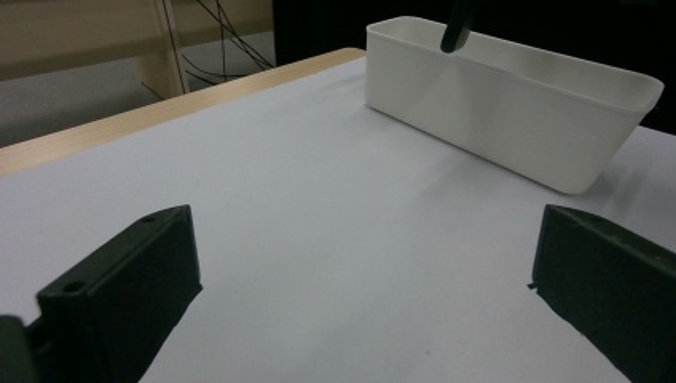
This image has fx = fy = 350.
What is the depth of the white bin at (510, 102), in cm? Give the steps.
Actual size ≈ 26.6 cm
Edges: (366, 29), (623, 142)
Apparent size = √((623 − 366)² + (142 − 29)²) = 281 px
Depth = focal length × actual size ÷ apparent size = 350 × 26.6 ÷ 281 = 33.1 cm
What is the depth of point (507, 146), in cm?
34.0
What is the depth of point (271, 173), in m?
0.33
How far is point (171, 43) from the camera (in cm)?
153.3
